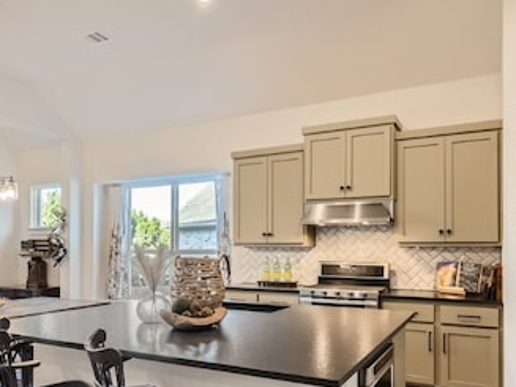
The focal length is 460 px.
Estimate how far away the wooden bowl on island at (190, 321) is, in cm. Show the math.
Opposite edges: (161, 317), (227, 312)
Actual span ≈ 33.8 cm
Apparent span = sqrt((227 - 161)^2 + (317 - 312)^2) = 66 px
Distance from the camera = focal length * actual span / apparent span = 460 * 33.8 / 66 = 235.6 cm
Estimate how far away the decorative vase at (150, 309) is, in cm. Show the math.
Opposite edges: (136, 307), (168, 307)
Actual span ≈ 18.0 cm
Apparent span = 168 - 136 = 32 px
Distance from the camera = focal length * actual span / apparent span = 460 * 18.0 / 32 = 258.8 cm
